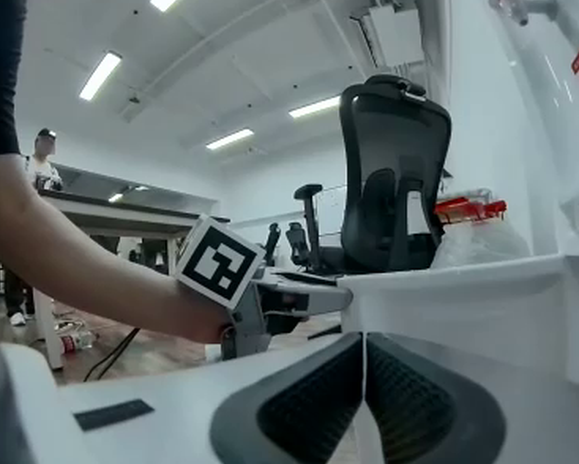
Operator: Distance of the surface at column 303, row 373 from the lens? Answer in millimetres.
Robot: 81
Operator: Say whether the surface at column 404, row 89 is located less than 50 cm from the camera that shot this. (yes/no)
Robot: no
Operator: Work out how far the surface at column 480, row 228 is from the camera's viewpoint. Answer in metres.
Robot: 0.408
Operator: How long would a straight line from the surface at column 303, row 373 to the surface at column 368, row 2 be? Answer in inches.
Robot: 126.3
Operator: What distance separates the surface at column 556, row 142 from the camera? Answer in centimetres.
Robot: 13.0
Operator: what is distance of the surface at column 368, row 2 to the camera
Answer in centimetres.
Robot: 186.3
